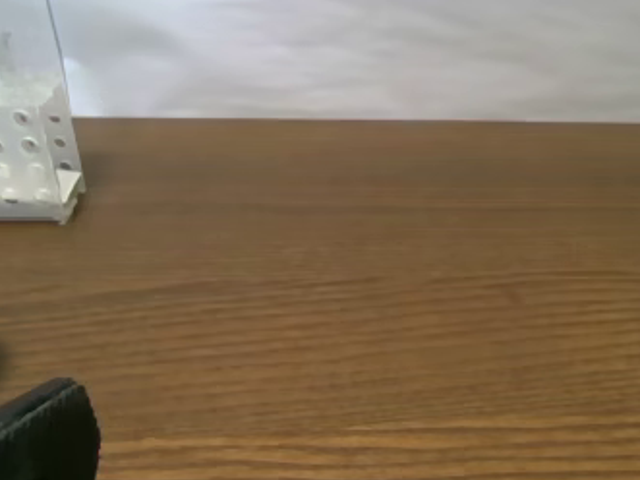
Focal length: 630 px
<question>Please report how much more distance separates the camera from the surface at (140, 244) than from the surface at (55, 413).</question>
<answer>35.4 cm</answer>
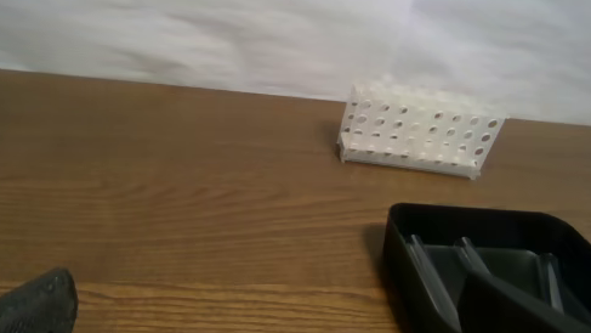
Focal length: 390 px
<question>Please report how much more distance separates the camera from the surface at (226, 66) than from the surface at (54, 181).</question>
<answer>23.5 cm</answer>
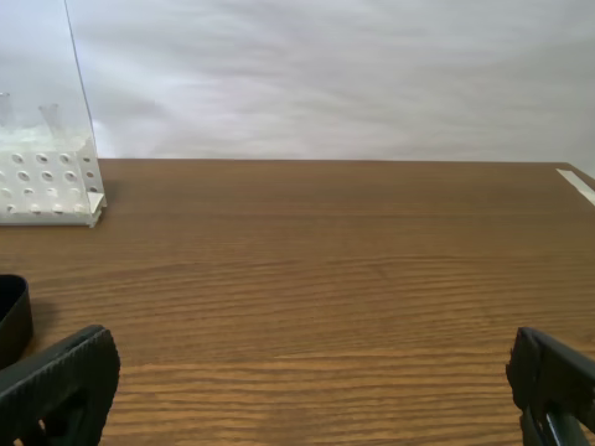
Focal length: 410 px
<question>Please report how much more distance separates the camera from the surface at (213, 187) than from the surface at (60, 165).</question>
<answer>13.1 cm</answer>
